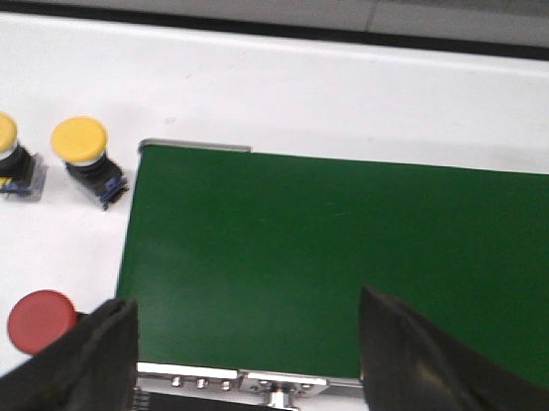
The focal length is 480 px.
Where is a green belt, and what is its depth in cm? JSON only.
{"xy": [345, 261], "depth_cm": 30.8}
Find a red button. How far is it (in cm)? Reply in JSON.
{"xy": [43, 321], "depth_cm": 27.9}
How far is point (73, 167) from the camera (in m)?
0.351
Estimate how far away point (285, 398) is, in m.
0.296
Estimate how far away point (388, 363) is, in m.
0.106
